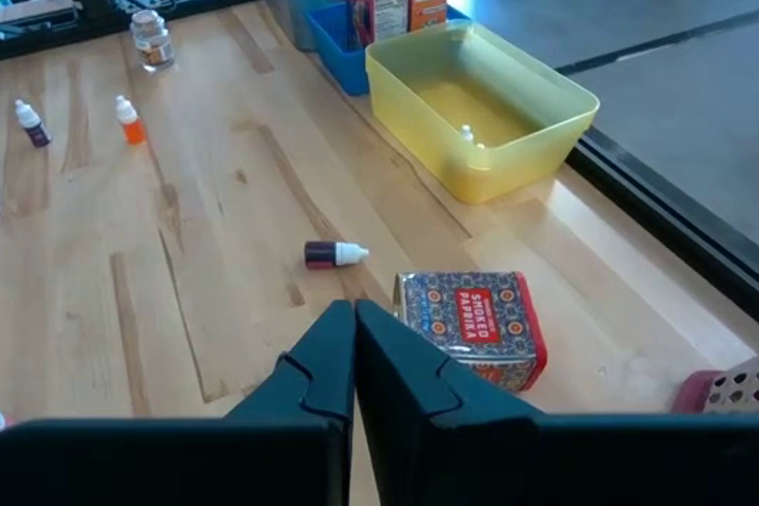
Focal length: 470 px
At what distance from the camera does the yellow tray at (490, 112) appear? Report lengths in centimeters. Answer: Depth: 47 cm.
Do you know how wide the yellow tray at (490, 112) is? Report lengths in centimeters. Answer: 21 cm wide.
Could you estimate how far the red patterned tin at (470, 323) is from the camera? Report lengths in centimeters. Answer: Close to 28 cm.
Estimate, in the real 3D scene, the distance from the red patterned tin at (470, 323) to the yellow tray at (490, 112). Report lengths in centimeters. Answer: Roughly 28 cm in a straight line.
